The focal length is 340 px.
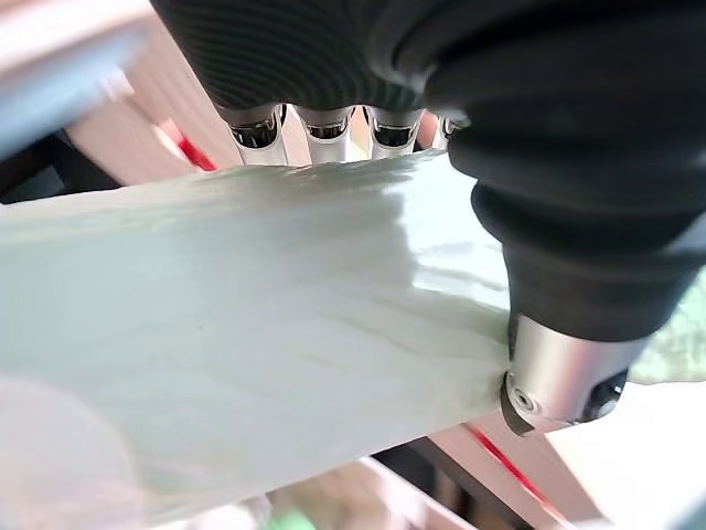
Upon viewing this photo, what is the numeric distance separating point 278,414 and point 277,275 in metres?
0.040

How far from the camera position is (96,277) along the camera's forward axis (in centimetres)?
10.0

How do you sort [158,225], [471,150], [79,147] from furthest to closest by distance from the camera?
[79,147] > [158,225] > [471,150]

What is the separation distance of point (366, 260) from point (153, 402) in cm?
7.2

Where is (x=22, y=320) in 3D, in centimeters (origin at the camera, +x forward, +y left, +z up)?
(9.5, 9.3, -1.0)

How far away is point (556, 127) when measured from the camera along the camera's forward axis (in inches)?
1.90

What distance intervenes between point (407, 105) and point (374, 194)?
36 millimetres

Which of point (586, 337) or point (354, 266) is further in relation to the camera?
point (354, 266)

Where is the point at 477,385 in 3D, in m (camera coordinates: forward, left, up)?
(0.104, -0.035, -0.030)

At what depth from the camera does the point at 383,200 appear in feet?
0.393

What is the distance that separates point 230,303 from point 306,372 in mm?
30

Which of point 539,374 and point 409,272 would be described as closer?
point 539,374

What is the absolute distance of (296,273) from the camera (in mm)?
107

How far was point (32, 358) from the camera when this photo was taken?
91mm

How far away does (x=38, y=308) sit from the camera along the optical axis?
0.096 metres

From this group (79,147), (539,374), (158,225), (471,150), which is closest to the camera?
(471,150)

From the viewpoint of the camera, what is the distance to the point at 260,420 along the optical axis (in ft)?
0.312

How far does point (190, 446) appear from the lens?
92 millimetres

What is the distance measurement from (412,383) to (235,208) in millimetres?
78

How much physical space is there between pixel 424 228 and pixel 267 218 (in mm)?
52

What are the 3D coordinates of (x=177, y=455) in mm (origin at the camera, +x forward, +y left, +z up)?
(91, 48, -45)

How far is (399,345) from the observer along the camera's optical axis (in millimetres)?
103

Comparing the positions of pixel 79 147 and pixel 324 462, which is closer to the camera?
pixel 324 462
